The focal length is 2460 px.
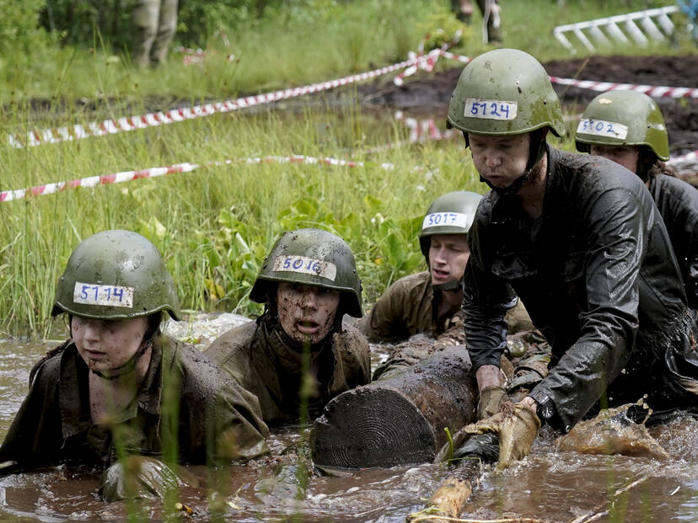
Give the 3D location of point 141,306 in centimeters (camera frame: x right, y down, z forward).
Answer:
(-79, 17, 933)

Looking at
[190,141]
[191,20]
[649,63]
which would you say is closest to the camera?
[190,141]

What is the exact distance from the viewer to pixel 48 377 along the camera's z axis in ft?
31.5

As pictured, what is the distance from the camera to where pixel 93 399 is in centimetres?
973

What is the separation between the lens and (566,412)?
8459 millimetres

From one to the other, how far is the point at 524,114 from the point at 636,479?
4.98 ft

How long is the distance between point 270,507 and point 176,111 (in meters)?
13.0

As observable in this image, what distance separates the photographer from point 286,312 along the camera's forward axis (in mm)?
11053

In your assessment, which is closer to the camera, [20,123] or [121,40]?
[20,123]

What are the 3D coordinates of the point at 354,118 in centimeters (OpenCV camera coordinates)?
(6, -145, 2495)

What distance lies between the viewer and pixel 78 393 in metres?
9.64

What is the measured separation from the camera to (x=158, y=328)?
31.8ft

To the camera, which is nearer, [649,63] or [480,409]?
[480,409]

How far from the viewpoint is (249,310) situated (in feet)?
50.2

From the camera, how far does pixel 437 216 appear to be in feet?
44.7

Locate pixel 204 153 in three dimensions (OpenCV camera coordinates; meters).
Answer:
(-1.06, -0.79, 17.99)

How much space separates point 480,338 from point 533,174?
1547 millimetres

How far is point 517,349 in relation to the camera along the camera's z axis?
12959 millimetres

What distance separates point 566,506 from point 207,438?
4.63ft

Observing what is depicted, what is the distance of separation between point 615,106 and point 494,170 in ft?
11.5

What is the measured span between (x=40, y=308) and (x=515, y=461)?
21.0ft

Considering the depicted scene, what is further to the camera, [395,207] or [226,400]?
[395,207]

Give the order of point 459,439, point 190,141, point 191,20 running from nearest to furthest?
point 459,439, point 190,141, point 191,20
